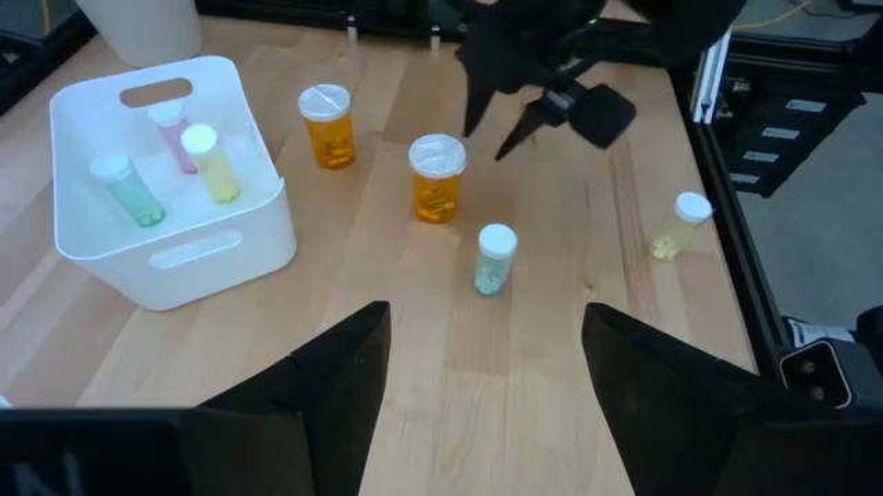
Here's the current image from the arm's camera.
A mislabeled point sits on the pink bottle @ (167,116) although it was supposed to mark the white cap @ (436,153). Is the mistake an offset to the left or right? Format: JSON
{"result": "left"}
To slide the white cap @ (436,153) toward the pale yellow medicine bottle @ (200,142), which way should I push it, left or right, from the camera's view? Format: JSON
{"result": "left"}
